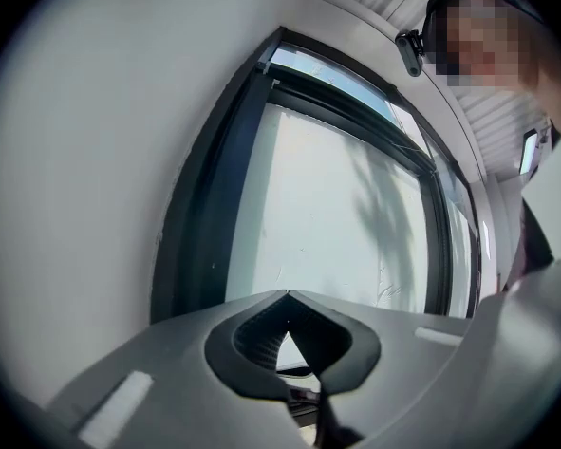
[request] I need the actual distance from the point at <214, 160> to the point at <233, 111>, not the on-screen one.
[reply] approx. 128 millimeters
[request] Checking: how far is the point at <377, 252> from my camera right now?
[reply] approx. 367 millimeters
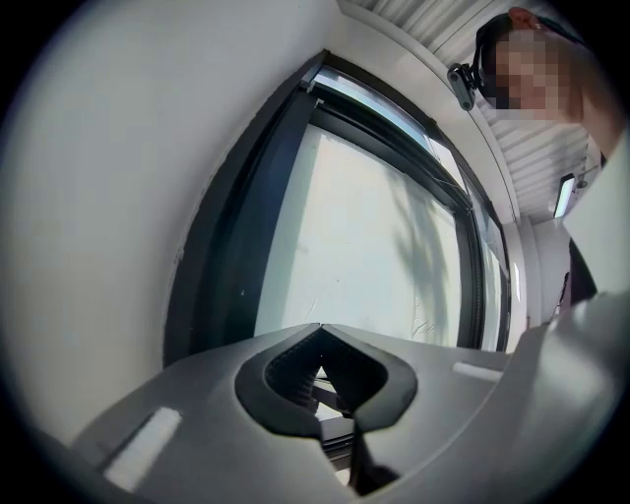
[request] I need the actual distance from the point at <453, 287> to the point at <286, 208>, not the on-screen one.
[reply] approx. 681 millimeters
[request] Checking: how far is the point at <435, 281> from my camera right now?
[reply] approx. 419 millimeters
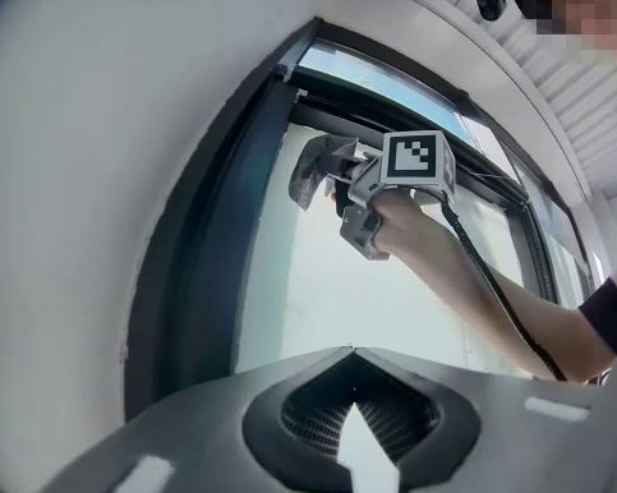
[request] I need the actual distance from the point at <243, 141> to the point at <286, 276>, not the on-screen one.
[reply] approx. 193 millimeters
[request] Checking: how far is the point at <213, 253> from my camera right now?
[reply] approx. 177 millimeters
